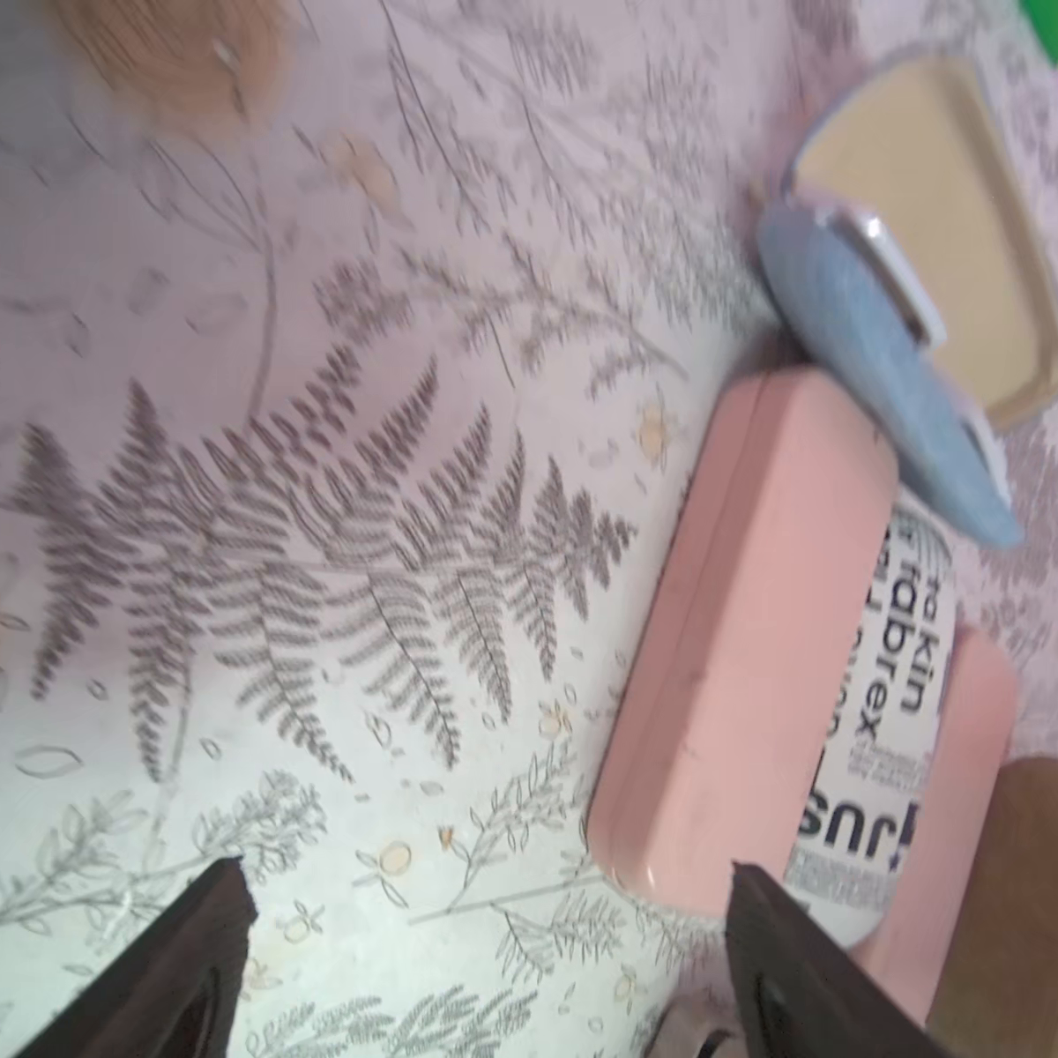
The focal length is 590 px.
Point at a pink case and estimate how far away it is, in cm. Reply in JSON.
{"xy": [702, 791], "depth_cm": 17.0}
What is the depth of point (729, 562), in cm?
17.5
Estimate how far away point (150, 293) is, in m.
0.12
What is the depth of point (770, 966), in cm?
7.7
